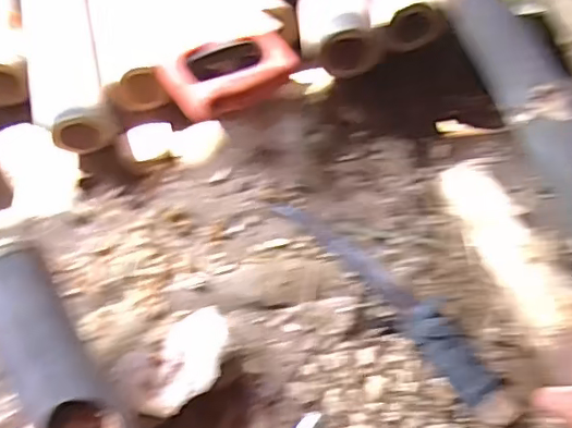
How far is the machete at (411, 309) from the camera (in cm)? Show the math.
Edge pixels: (284, 205), (482, 401)
True size ≈ 27.4 cm
Size in pixels = √((482 − 284)² + (401 − 205)²) = 279 px
Focal length ≈ 620 px
Depth = focal length × true size ÷ size in pixels = 620 × 27.4 ÷ 279 = 60.9 cm
